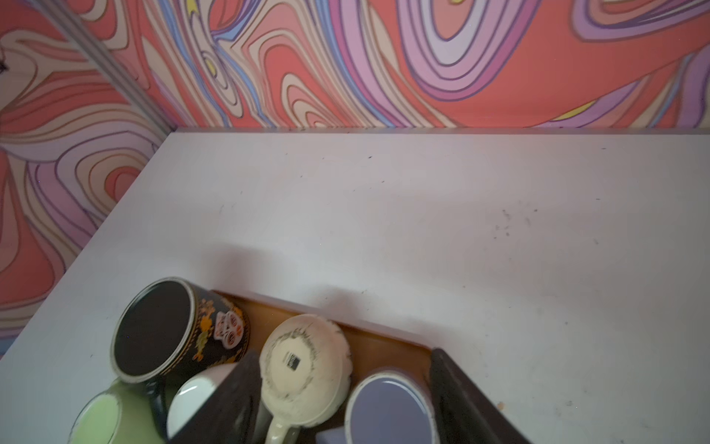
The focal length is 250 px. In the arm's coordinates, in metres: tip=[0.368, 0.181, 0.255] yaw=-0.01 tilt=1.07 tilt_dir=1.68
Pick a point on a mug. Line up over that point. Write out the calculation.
Mug: at (181, 332)
Where the gripper would land: (380, 386)
Error right in the image ≈ -0.208 m
Error up in the image ≈ 0.045 m
Image right, in the arm's axes = (cos(yaw), sin(yaw)) = (cos(-0.01), sin(-0.01)) = (1.000, -0.010)
Image up, in the arm's axes = (-sin(yaw), cos(yaw)) = (0.010, 1.000)
Move = error right * image right + error up * image up = -0.208 * (1.000, -0.010) + 0.045 * (0.010, 1.000) = (-0.208, 0.047) m
Target = tip + move = (0.368, 0.181) + (-0.208, 0.047) = (0.160, 0.228) m
Length of the move = sqrt((-0.208)^2 + 0.047^2) = 0.213 m
Already lined up (within 0.02 m)? 0.213 >= 0.02, so no
